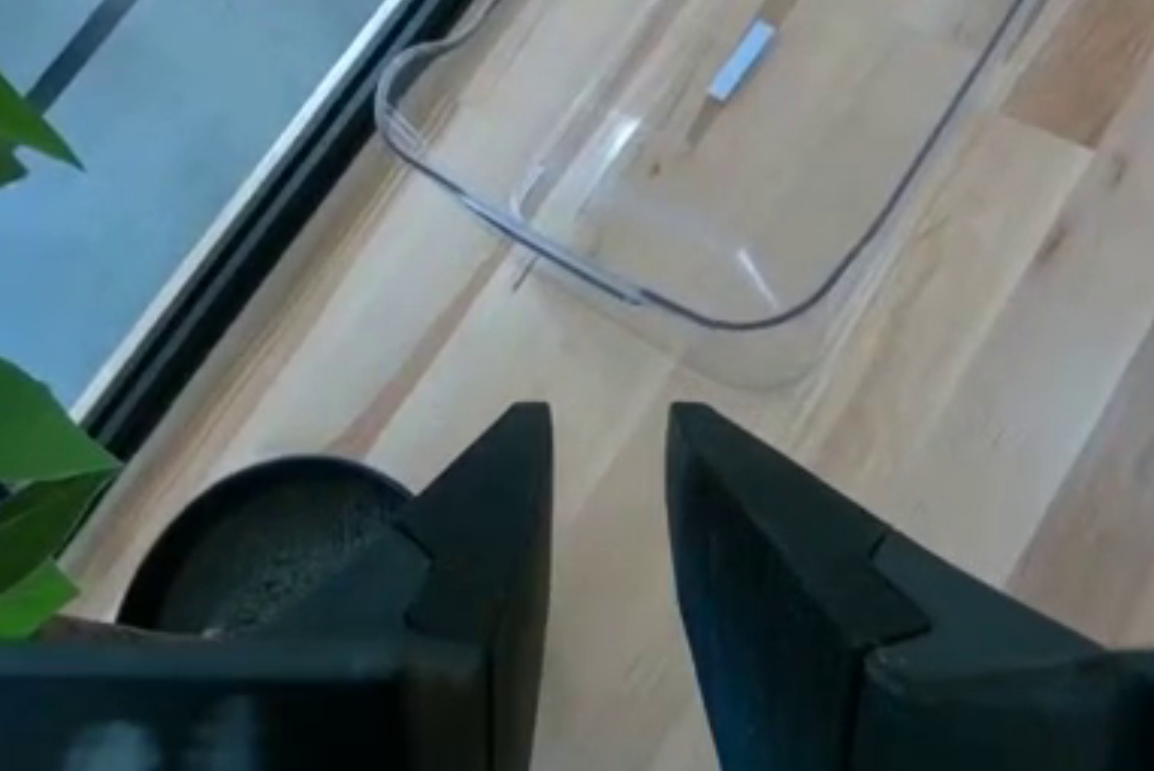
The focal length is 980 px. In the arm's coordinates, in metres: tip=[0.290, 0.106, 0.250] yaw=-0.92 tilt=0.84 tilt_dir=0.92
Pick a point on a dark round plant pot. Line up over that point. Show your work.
Dark round plant pot: at (276, 527)
Spot straight below the gripper: (781, 654)
Offset right in the picture ≈ -0.146 m
Offset up in the picture ≈ 0.034 m
Picture right, in the arm's axes = (cos(yaw), sin(yaw)) = (cos(-0.92), sin(-0.92)) = (0.606, -0.796)
Picture up, in the arm's axes = (-sin(yaw), cos(yaw)) = (0.796, 0.606)
Move = offset right × picture right + offset up × picture up = -0.146 × (0.606, -0.796) + 0.034 × (0.796, 0.606) = (-0.061, 0.137) m
Target = tip + move = (0.290, 0.106) + (-0.061, 0.137) = (0.229, 0.243) m
Length of the move = √((-0.061)² + 0.137²) = 0.150 m
Lined up before moving (within 0.02 m)? 0.150 ≥ 0.02, so no
